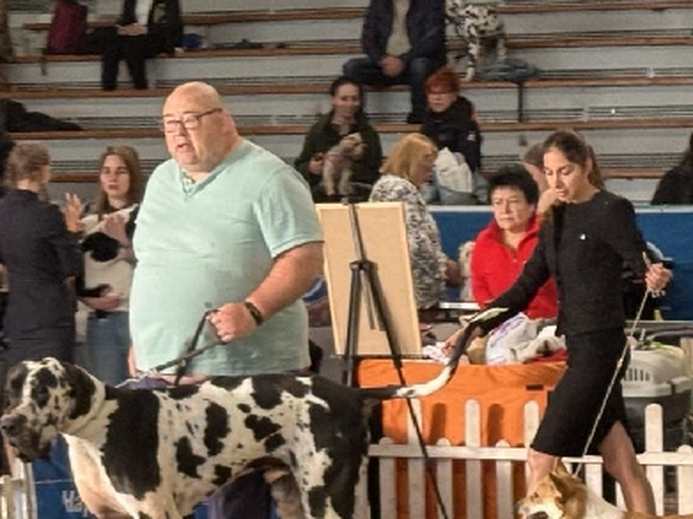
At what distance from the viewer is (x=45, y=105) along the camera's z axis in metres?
23.4

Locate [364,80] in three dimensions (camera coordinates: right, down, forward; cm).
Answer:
(14, -138, 2147)

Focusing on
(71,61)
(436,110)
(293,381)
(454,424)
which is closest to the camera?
(293,381)

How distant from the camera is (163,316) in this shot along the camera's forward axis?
9165 mm

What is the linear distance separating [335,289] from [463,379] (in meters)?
0.70

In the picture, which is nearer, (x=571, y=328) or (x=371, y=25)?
(x=571, y=328)

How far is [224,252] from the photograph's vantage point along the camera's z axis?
9.05m

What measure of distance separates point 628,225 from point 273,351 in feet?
5.62

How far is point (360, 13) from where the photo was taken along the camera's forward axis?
23299mm

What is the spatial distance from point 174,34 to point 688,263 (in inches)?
304

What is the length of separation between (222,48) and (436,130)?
5.10m

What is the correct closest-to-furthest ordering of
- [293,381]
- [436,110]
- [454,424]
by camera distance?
1. [293,381]
2. [454,424]
3. [436,110]

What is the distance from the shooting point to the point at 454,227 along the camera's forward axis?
1697 centimetres

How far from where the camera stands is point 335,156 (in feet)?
54.0

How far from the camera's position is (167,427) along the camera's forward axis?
29.0ft

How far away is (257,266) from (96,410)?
28.3 inches

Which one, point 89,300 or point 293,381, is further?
point 89,300

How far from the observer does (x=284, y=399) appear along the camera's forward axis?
895 cm

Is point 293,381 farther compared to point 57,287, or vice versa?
point 57,287

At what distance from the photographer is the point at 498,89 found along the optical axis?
21.7 m

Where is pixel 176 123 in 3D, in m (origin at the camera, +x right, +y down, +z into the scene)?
(-0.55, -0.44, 9.08)

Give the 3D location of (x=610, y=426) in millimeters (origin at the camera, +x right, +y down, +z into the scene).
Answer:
(1007, 636, 10547)

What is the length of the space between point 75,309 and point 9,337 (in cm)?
33
